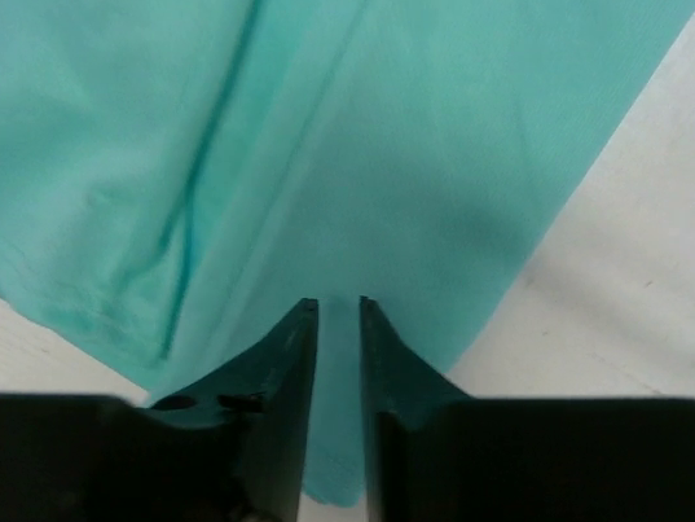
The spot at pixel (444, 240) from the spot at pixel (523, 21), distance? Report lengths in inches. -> Close to 2.7 inches.
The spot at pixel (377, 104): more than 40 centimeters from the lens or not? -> no
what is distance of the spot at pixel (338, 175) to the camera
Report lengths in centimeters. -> Depth: 16.1 centimeters.
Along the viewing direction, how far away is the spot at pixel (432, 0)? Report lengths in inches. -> The spot at pixel (432, 0) sits about 5.7 inches away.
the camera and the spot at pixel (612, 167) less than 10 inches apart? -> yes
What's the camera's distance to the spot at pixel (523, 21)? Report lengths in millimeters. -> It's about 143 millimeters away.
